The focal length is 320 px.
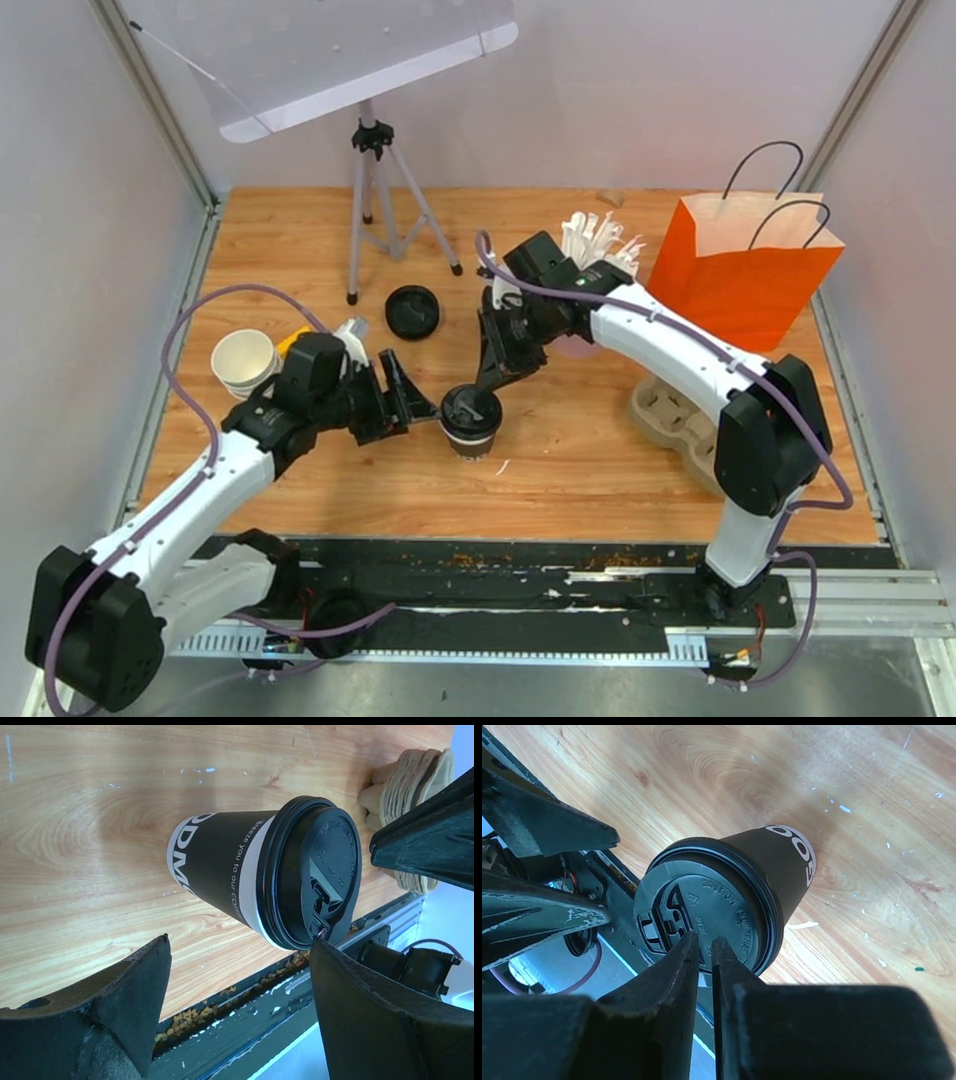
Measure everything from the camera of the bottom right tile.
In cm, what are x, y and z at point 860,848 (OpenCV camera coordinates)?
(10.1, -3.9, 22.7)

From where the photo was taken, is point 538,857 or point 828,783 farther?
point 538,857

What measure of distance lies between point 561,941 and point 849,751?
57.2cm

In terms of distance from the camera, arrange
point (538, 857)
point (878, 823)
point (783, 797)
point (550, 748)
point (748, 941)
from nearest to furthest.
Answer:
point (748, 941)
point (878, 823)
point (783, 797)
point (550, 748)
point (538, 857)

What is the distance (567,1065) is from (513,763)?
1.772 ft

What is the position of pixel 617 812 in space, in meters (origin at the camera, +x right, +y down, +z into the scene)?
(-0.114, -0.103, 0.358)

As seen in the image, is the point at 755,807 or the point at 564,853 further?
the point at 564,853

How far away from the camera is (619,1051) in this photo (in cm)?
5.0

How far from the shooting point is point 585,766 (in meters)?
0.357

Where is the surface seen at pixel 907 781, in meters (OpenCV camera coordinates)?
(0.117, -0.075, 0.194)

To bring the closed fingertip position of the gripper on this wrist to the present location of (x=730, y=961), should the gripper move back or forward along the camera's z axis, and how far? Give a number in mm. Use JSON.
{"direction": "back", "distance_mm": 44}

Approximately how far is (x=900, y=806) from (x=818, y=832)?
5.6 centimetres

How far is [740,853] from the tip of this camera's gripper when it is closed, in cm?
4.6

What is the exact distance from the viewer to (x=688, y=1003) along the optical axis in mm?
114

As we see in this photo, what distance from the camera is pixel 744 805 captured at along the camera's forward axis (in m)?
0.265

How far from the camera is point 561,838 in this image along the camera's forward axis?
0.220 metres

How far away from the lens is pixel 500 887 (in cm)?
14.8

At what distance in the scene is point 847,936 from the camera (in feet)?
0.857

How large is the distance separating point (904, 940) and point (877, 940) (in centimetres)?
1.8

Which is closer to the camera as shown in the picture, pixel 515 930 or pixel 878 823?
pixel 515 930

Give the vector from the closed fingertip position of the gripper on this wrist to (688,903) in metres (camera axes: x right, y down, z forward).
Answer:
(-0.009, -0.017, 0.022)

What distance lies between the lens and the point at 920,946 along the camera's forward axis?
23.1 centimetres

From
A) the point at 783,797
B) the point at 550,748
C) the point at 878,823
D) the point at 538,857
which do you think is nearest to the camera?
the point at 878,823

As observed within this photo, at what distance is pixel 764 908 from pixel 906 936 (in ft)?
0.463

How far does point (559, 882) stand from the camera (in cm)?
46.0

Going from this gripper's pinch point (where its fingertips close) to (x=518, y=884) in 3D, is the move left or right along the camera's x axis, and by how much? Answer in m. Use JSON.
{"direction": "left", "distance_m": 0.091}

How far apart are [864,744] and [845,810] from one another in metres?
0.042
